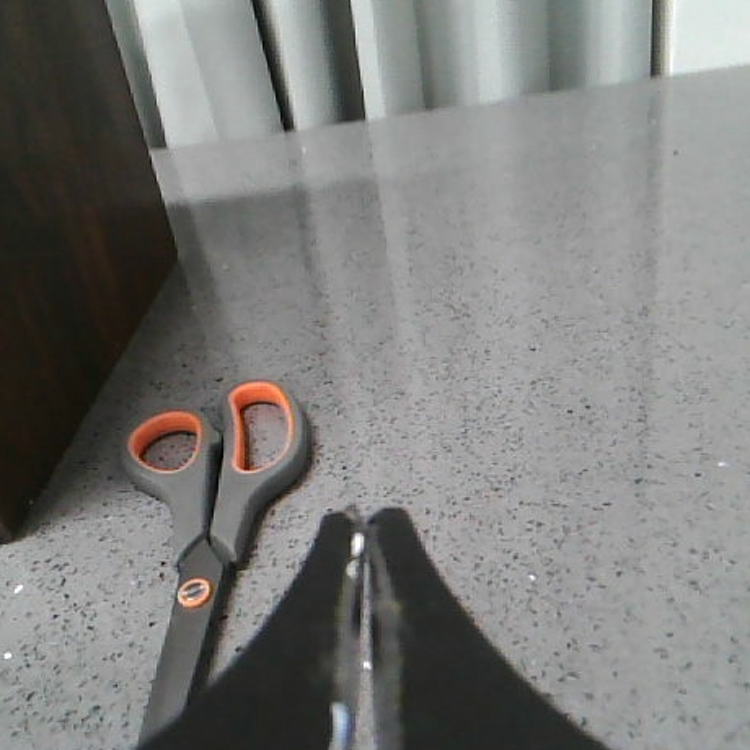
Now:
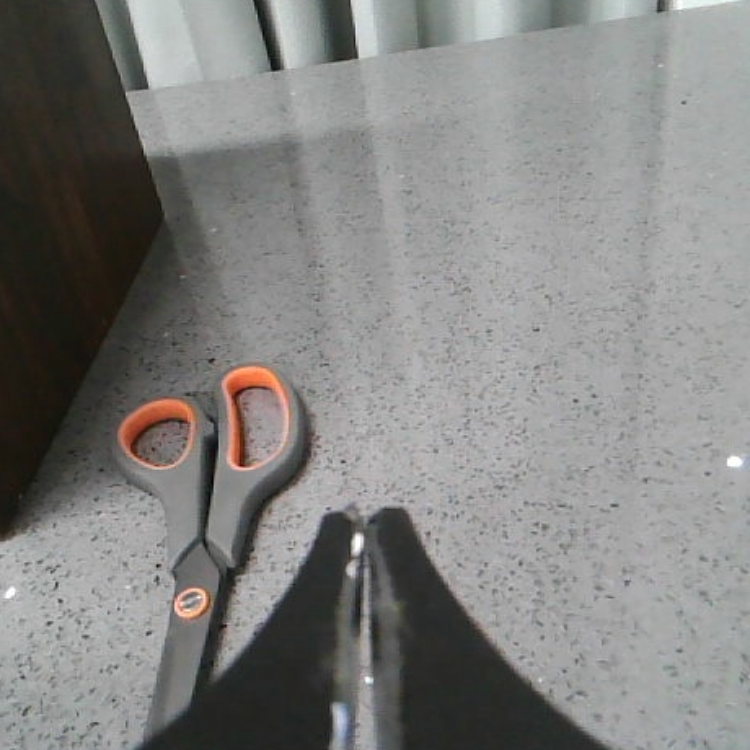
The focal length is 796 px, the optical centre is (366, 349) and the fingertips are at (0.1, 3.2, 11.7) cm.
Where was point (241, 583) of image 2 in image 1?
[243, 578]
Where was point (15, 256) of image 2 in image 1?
[37, 274]
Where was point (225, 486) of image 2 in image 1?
[230, 489]
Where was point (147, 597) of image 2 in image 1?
[152, 591]
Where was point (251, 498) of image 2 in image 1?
[255, 498]
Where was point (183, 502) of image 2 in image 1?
[188, 504]
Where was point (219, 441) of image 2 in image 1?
[224, 448]
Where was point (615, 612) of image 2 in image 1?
[607, 600]
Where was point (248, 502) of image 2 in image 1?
[251, 503]
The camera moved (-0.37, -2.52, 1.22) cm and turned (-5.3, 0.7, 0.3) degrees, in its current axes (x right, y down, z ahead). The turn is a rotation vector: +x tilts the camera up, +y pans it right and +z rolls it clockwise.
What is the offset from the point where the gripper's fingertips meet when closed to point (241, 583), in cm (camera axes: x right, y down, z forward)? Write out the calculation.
In image 1: (243, 578)
Lens distortion: small
With the camera's turn undone = (243, 578) rotated by (5.3, -0.7, -0.3) degrees = (237, 501)
Parallax in y = 501 - 583 = -82 px
Pixels from centre = 501 - 349 = 152 px
Depth = (focal length * move down - pixels from centre * move ahead) / parallax = (796 * (-2.52) - 152 * 1.22) / (-82) = (-2005.92 - 185.44) / (-82) = -2191.36 / (-82) = 26.7 cm
Right of the camera = (x - centre x) * depth / focal length = (241 - 366) * 26.7 / 796 = -4.2 cm
Down from the camera = (y - centre y) * depth / focal length = (583 - 349) * 26.7 / 796 = 7.8 cm
From the fingertips = (right, down, depth) - fingertips = (-4.2, 7.8, 26.7) - (0.1, 3.2, 11.7) = (-4.3, 4.6, 15.0) cm
Between the fingers? no
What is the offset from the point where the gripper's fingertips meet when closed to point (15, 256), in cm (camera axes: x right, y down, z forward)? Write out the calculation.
In image 1: (37, 274)
Lens distortion: small
With the camera's turn undone = (37, 274) rotated by (5.3, -0.7, -0.3) degrees = (21, 200)
Parallax in y = 200 - 256 = -56 px
Pixels from centre = 200 - 349 = -149 px
Depth = (focal length * move down - pixels from centre * move ahead) / parallax = (796 * (-2.52) - (-149) * 1.22) / (-56) = (-2005.92 - (-181.78)) / (-56) = -1824.14 / (-56) = 32.6 cm
Right of the camera = (x - centre x) * depth / focal length = (15 - 366) * 32.6 / 796 = -14.4 cm
Down from the camera = (y - centre y) * depth / focal length = (256 - 349) * 32.6 / 796 = -3.8 cm
From the fingertips = (right, down, depth) - fingertips = (-14.4, -3.8, 32.6) - (0.1, 3.2, 11.7) = (-14.5, -7.0, 20.9) cm
Between the fingers? no
